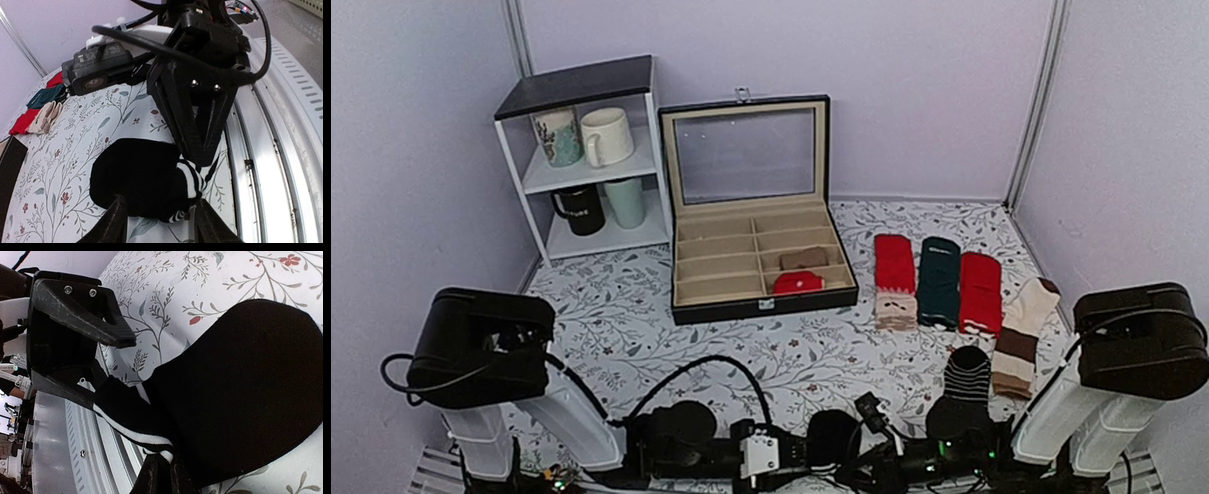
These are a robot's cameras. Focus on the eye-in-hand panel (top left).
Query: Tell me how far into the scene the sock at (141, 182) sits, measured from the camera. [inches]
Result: 6
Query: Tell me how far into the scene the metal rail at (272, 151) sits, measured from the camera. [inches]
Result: 5
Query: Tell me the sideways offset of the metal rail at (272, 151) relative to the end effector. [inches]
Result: 4 right
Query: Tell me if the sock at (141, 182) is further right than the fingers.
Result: no
